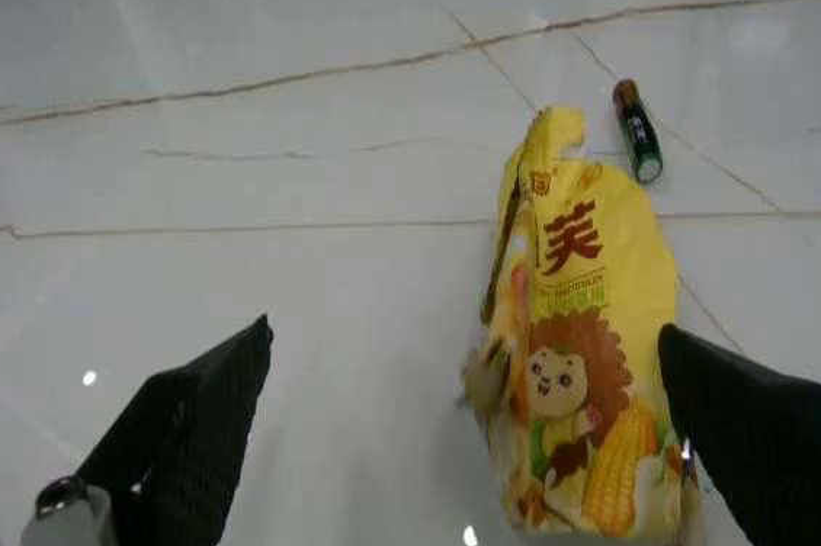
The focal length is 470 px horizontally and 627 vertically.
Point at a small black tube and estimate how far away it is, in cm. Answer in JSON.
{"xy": [637, 128], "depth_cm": 18.7}
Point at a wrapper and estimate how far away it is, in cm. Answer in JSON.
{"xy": [586, 379], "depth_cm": 11.8}
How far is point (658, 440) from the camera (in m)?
0.110
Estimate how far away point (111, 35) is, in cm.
37.8
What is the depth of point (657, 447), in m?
0.110
